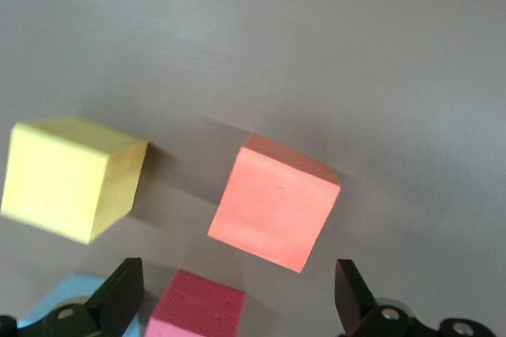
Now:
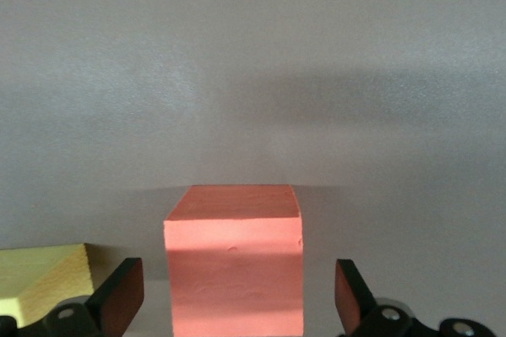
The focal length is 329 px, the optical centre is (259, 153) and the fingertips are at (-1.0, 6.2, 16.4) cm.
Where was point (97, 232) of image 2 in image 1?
[162, 137]
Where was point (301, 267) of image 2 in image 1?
[322, 223]
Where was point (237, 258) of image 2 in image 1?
[281, 196]
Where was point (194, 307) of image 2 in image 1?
[232, 218]
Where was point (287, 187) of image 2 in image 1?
[326, 165]
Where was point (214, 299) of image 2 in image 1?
[250, 218]
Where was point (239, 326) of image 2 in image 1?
[258, 246]
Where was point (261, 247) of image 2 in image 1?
[302, 195]
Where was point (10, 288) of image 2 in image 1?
[101, 147]
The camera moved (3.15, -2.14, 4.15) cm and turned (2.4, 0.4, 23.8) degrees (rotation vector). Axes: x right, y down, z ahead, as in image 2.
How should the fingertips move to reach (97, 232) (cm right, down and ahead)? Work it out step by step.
Same point in image 1: (162, 137)
Lens distortion: small
With the camera's turn undone = (162, 137) rotated by (-2.4, -0.4, -23.8) degrees = (164, 191)
Shift in x = 164 - 97 = 67 px
Pixels from centre = 164 - 259 = -95 px
Depth = (focal length · move right - pixels from centre · move ahead) / shift = (329 · 3.15 - (-95) · 4.15) / 67 = (1036.35 - (-394.25)) / 67 = 1430.6 / 67 = 21.4 cm
Right of the camera = (x - centre x) · depth / focal length = (97 - 259) · 21.4 / 329 = -10.5 cm
Down from the camera = (y - centre y) · depth / focal length = (232 - 153) · 21.4 / 329 = 5.1 cm
From the fingertips = (right, down, depth) - fingertips = (-10.5, 5.1, 21.4) - (-1.0, 6.2, 16.4) = (-9.5, -1.1, 5.0) cm
Would closing now pinch that exact spot? no
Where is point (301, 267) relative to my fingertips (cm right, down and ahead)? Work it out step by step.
Same point in image 1: (322, 223)
Lens distortion: small
With the camera's turn undone = (322, 223) rotated by (-2.4, -0.4, -23.8) degrees = (346, 206)
Shift in y = 206 - 267 = -61 px
Pixels from centre = 206 - 153 = 53 px
Depth = (focal length · move down - pixels from centre · move ahead) / shift = (329 · (-2.14) - 53 · 4.15) / (-61) = (-704.06 - 219.95) / (-61) = -924.01 / (-61) = 15.1 cm
Right of the camera = (x - centre x) · depth / focal length = (301 - 259) · 15.1 / 329 = 1.9 cm
Down from the camera = (y - centre y) · depth / focal length = (267 - 153) · 15.1 / 329 = 5.2 cm
From the fingertips = (right, down, depth) - fingertips = (1.9, 5.2, 15.1) - (-1.0, 6.2, 16.4) = (2.9, -1.0, -1.3) cm
Would closing now pinch that exact spot? maybe
